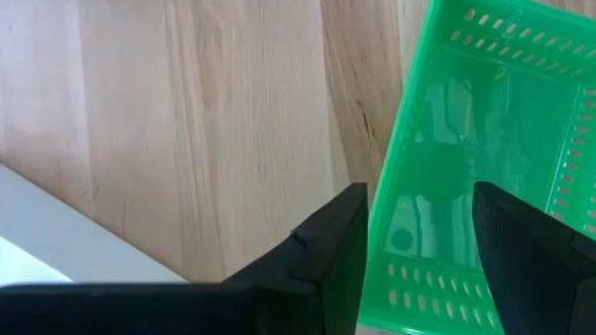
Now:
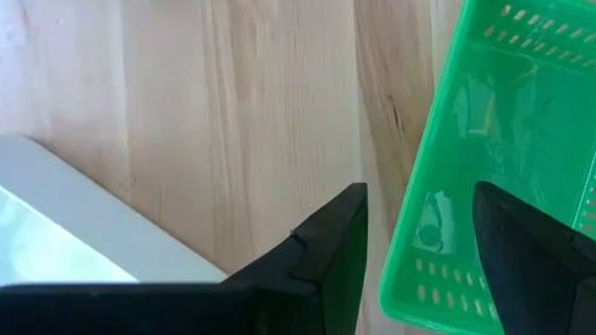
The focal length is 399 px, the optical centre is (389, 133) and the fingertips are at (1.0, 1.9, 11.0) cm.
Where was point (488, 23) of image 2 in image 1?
[453, 28]
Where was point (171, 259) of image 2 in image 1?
[135, 271]
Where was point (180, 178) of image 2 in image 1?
[145, 188]
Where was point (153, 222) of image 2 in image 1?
[117, 234]
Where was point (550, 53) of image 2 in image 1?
[515, 56]
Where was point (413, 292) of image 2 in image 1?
[385, 297]
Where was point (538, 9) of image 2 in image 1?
[501, 14]
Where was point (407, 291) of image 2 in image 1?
[378, 296]
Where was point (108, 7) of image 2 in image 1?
[65, 14]
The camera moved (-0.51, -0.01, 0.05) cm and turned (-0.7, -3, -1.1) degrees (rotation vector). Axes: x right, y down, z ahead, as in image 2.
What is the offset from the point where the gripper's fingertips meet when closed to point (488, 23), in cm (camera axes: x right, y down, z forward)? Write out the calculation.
Match in image 1: (453, 28)
Lens distortion: small
With the camera's turn undone = (453, 28) rotated by (0.7, 3, 1.1) degrees = (477, 23)
Parallax in x = 477 − 488 = -11 px
Pixels from centre = 477 − 389 = 88 px
Depth = (focal length × move right − pixels from centre × move ahead) / parallax = (399 × (-0.51) − 88 × 0.05) / (-11) = (-203.49 − 4.4) / (-11) = -207.89 / (-11) = 18.9 cm
Right of the camera = (x − centre x) × depth / focal length = (488 − 389) × 18.9 / 399 = 4.7 cm
Down from the camera = (y − centre y) × depth / focal length = (23 − 133) × 18.9 / 399 = -5.2 cm
From the fingertips = (right, down, depth) − fingertips = (4.7, -5.2, 18.9) − (1.0, 1.9, 11.0) = (3.7, -7.1, 7.9) cm
Would the fingertips close on that exact spot? no
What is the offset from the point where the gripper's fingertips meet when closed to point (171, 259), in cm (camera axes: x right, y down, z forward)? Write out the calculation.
Match in image 1: (135, 271)
Lens distortion: small
With the camera's turn undone = (135, 271) rotated by (0.7, 3, 1.1) degrees = (162, 257)
Parallax in x = 162 − 171 = -9 px, too small to triangulate
Depth ≈ 21.1 cm
Right of the camera ≈ -11.7 cm
Down from the camera ≈ 6.7 cm
From the fingertips = (right, down, depth) − fingertips = (-11.7, 6.7, 21.1) − (1.0, 1.9, 11.0) = (-12.7, 4.8, 10.1) cm
Would the fingertips close on that exact spot? no
